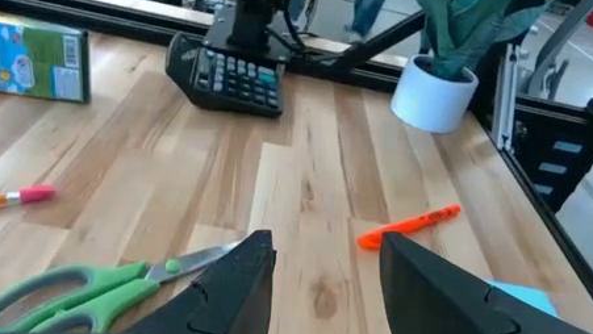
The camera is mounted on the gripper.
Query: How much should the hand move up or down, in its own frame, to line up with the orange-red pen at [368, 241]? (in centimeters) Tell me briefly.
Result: It's 12.5 centimeters down in the gripper's frame.
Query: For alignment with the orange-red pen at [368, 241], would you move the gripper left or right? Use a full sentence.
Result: In this image, the orange-red pen at [368, 241] sits on the gripper's right.
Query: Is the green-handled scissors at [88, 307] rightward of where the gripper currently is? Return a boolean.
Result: false
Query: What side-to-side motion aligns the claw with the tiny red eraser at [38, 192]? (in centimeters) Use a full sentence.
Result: To line the gripper up with the tiny red eraser at [38, 192], it needs to move 21.5 centimeters left.
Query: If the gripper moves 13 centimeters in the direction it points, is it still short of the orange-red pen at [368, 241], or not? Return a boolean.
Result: true
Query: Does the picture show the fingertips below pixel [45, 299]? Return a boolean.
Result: False.
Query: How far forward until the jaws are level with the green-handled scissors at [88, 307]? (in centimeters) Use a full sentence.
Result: The remaining forward travel before the fingers are even with the green-handled scissors at [88, 307] is 12.5 centimeters.
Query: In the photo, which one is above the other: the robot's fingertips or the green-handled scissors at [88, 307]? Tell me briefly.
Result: In the photo, the robot's fingertips are above the green-handled scissors at [88, 307].
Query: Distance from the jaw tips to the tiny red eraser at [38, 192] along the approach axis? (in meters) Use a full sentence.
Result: Only counting the approach direction, the tiny red eraser at [38, 192] is forward of the fingertip plane by 0.216 meters.
